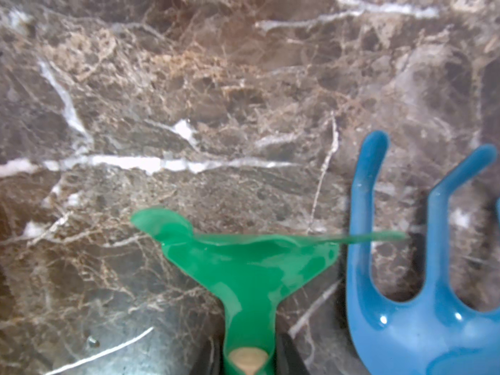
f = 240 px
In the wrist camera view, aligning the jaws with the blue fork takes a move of 74 millimetres right and 2 millimetres up.
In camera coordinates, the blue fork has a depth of 93 millimetres.
